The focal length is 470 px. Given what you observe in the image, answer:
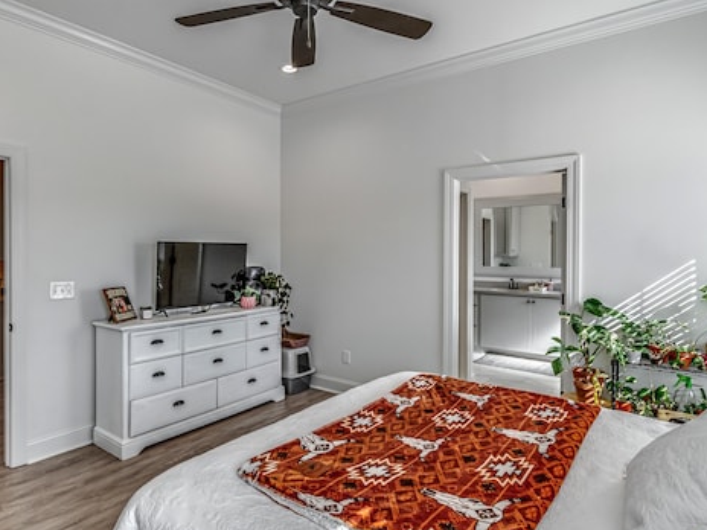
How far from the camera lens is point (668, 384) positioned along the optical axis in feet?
10.3

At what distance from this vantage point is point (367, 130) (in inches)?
174

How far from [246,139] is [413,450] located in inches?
145

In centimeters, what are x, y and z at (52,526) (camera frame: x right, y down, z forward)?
(-152, 132, 219)

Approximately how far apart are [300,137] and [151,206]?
1.79 meters

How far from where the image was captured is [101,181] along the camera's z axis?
3275 millimetres

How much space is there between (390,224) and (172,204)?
1913mm

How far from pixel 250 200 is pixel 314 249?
804 millimetres

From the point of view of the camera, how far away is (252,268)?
439cm

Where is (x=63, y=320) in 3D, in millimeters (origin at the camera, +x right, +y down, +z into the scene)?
(-2013, 385, 3042)

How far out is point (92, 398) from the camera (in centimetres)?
322

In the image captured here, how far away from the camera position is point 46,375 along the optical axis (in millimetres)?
2946

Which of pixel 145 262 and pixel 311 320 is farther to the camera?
pixel 311 320

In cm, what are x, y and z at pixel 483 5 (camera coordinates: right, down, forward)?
(79, -160, 304)

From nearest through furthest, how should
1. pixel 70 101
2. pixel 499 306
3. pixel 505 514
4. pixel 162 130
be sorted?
pixel 505 514 < pixel 70 101 < pixel 162 130 < pixel 499 306

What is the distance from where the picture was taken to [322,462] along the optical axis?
1536mm

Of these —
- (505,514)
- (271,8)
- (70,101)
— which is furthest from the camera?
(70,101)

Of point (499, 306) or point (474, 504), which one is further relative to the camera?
point (499, 306)

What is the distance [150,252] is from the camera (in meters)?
3.64

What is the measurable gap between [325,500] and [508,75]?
11.4 feet

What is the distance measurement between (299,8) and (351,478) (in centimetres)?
210

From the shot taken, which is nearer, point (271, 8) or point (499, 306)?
point (271, 8)

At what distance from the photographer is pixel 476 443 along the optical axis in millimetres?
1739
